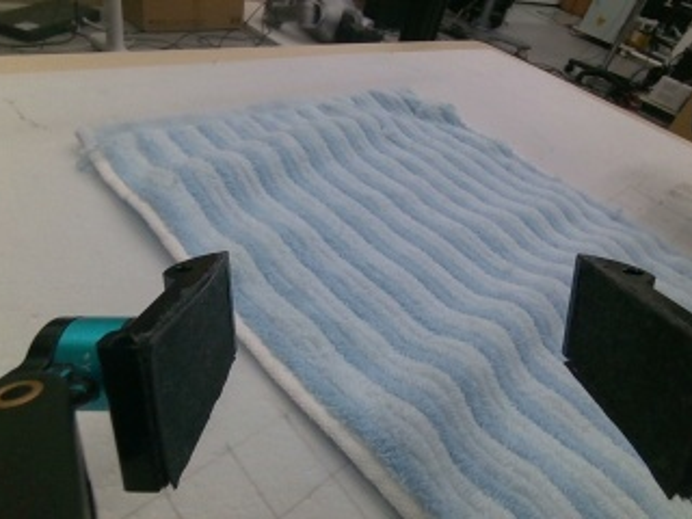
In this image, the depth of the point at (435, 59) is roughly 508 mm.
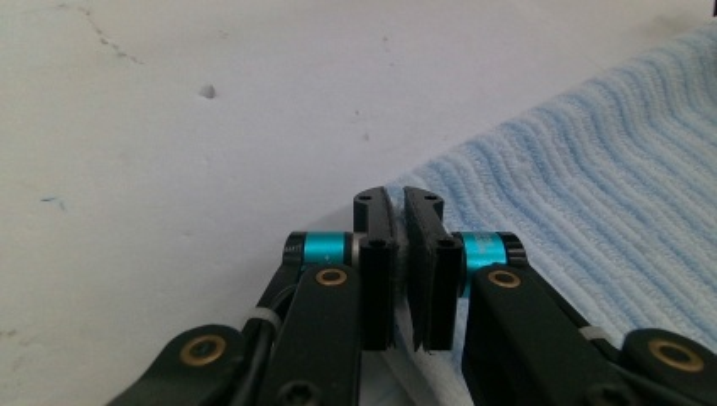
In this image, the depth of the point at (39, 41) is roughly 128 mm.
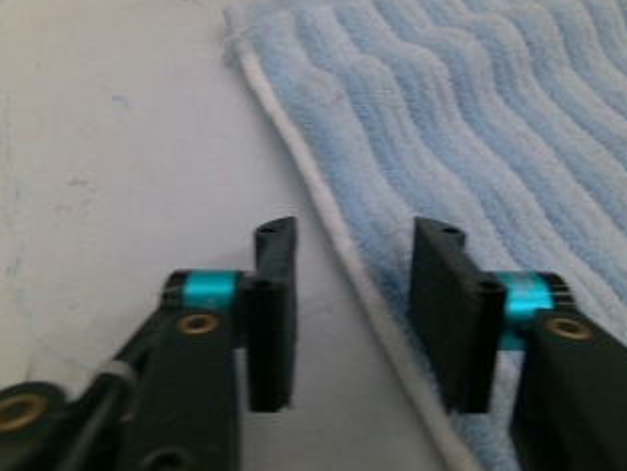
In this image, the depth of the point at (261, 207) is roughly 124 mm.
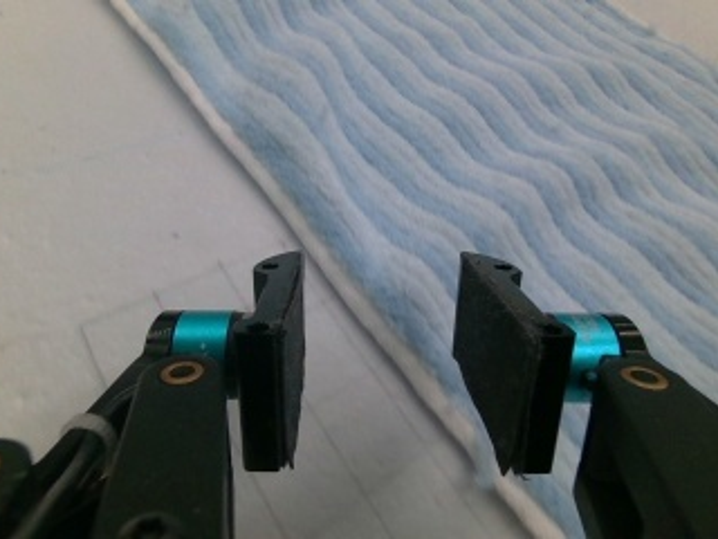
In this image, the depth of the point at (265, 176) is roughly 161 mm.
